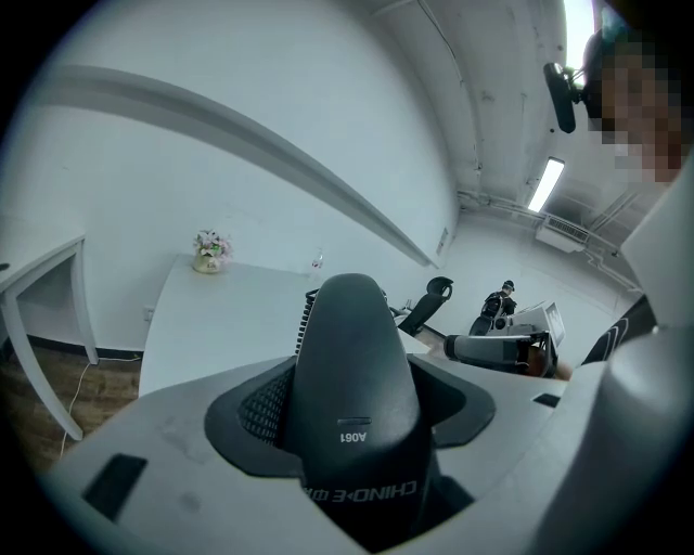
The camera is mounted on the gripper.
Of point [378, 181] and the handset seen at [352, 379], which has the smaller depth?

the handset seen at [352, 379]

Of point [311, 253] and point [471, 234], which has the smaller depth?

point [311, 253]

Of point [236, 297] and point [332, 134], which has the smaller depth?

point [236, 297]

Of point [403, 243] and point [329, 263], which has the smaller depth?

point [329, 263]

